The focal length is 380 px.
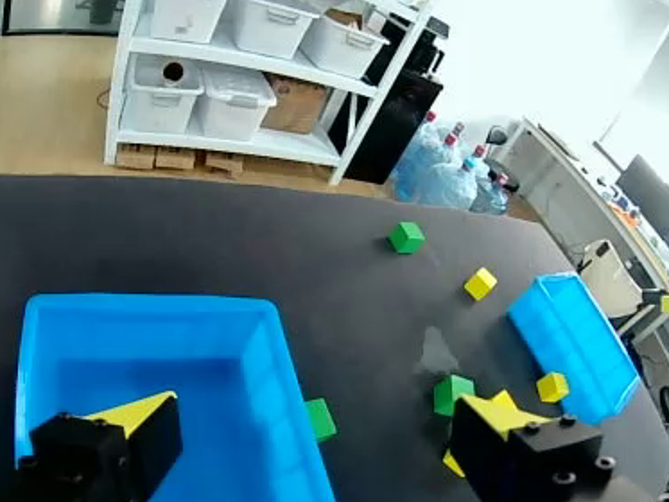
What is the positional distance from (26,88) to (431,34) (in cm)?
215.7

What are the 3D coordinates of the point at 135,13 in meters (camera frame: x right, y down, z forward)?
(-0.659, -0.816, 0.962)

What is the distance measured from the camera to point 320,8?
1.485 metres

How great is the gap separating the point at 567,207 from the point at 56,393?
339.7 cm

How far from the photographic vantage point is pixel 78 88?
158.4 centimetres

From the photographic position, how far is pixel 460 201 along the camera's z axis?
173.8cm

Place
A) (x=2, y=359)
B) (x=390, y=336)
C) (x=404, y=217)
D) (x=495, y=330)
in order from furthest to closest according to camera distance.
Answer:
(x=404, y=217)
(x=495, y=330)
(x=390, y=336)
(x=2, y=359)

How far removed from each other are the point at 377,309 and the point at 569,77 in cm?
316.7

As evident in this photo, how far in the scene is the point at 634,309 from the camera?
5.009 ft

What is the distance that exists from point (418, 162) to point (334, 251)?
1.638 m

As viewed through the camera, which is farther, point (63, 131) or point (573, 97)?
point (573, 97)

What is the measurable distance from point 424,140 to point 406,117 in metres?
0.192

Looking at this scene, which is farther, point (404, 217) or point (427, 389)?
point (404, 217)

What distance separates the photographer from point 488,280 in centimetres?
49.2

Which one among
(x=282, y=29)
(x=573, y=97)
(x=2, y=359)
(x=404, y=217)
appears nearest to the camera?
(x=2, y=359)

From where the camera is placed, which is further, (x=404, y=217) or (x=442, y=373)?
(x=404, y=217)

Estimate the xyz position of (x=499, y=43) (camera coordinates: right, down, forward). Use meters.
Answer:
(1.144, -1.420, 2.131)

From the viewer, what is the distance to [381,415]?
0.314 metres

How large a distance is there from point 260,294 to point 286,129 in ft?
5.012

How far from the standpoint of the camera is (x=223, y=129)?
148.6 centimetres

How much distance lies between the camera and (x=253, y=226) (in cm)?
40.8

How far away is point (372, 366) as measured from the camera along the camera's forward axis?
34.6 centimetres

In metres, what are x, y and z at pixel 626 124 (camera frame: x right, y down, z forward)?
(2.702, -1.177, 2.558)
